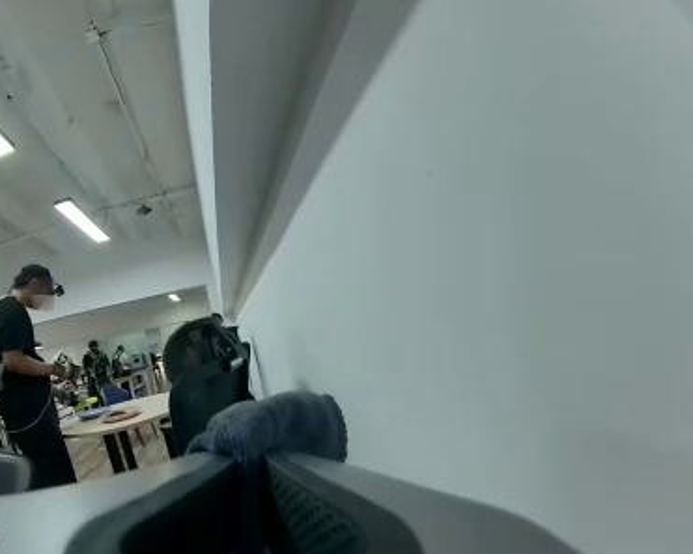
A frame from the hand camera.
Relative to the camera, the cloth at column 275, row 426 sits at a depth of 10.0 cm.
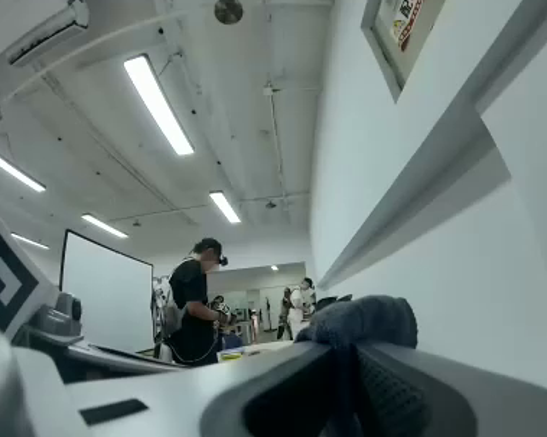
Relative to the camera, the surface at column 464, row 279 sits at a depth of 47.9 cm.
